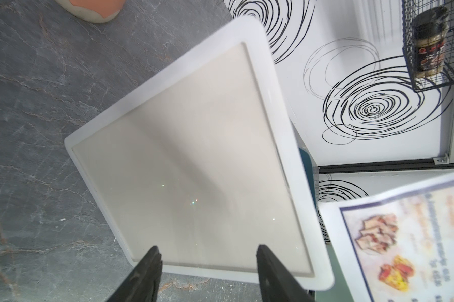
**Question:** Say whether the arm needs to shift left or right to align with the orange mug seen at [93, 9].
**Answer:** left

**Question:** how far do I still have to push forward to be even with the orange mug seen at [93, 9]
[mm] Number only.
**Answer:** 184

**Question:** To line the tool tip up with the orange mug seen at [93, 9], do you move up or down in the image?
**Answer:** up

